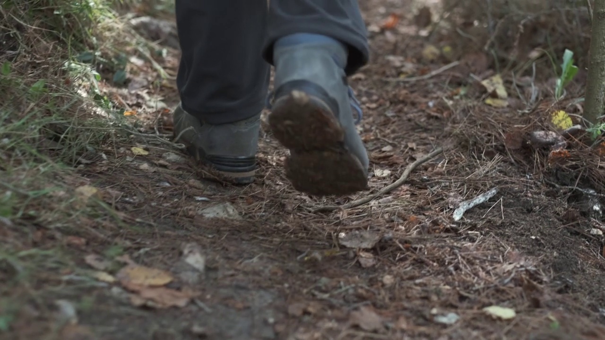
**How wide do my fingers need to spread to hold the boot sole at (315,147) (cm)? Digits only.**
9.1

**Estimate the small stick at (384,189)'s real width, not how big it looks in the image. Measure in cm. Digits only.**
1.0

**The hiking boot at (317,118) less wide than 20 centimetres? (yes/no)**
Yes

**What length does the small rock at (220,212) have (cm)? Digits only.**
6.2

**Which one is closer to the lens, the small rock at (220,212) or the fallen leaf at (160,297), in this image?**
fallen leaf

